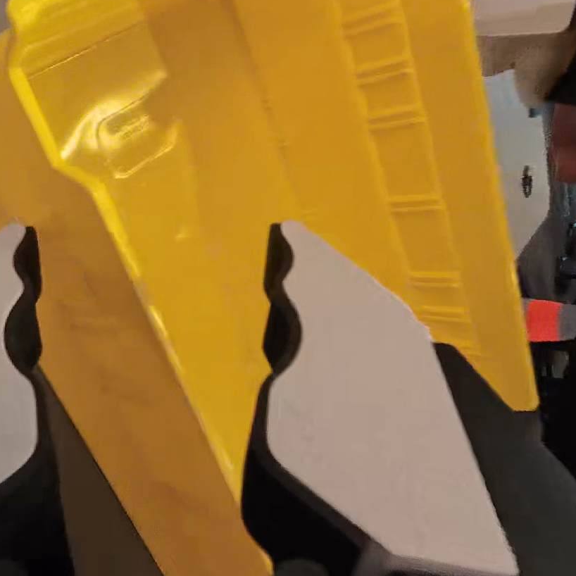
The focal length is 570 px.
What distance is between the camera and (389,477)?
0.075m

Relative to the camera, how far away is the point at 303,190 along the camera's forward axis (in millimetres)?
325

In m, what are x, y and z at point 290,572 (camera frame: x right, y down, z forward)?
(-0.001, 0.030, 0.062)

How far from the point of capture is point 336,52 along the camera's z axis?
28.1 centimetres

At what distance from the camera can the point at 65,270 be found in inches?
5.45

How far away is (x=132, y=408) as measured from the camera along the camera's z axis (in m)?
0.165

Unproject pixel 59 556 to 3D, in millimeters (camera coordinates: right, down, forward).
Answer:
(-92, 106, 212)

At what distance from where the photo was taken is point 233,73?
0.283m

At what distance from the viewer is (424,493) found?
74 millimetres

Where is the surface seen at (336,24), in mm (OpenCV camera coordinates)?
(17, -123, 273)

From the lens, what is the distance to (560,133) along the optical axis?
0.321 metres

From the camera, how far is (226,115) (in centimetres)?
28.1
